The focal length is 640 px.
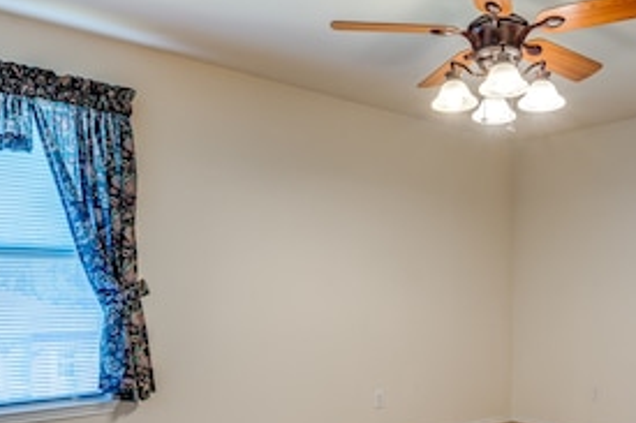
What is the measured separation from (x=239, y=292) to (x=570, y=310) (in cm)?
272

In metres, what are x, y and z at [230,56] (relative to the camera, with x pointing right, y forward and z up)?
(-0.47, 3.90, 0.87)

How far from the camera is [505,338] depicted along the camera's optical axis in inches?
212

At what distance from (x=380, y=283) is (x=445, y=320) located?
74 centimetres

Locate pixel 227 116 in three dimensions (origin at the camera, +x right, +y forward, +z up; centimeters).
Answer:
(-52, 413, 56)

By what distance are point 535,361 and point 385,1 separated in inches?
138

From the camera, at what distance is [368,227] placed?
4.70 m

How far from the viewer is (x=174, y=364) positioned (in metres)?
3.80

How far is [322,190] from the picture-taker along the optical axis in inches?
177

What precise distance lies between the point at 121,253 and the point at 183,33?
1207 millimetres

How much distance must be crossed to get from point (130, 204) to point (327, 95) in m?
1.61

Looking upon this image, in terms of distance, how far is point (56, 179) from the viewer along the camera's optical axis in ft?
11.5

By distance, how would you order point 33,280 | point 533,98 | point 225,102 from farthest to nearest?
point 225,102 → point 33,280 → point 533,98

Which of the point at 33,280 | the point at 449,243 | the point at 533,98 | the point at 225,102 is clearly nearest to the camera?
the point at 533,98

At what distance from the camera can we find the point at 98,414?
140 inches

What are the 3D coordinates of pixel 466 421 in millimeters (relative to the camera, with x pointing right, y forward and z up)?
(1251, 5069, -1771)

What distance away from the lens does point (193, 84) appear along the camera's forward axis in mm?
4022

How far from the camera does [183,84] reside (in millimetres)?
3990

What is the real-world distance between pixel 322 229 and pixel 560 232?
2082mm

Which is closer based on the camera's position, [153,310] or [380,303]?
[153,310]

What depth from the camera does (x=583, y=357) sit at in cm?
480

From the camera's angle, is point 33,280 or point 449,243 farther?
point 449,243

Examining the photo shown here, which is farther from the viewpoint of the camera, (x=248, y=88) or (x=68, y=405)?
(x=248, y=88)
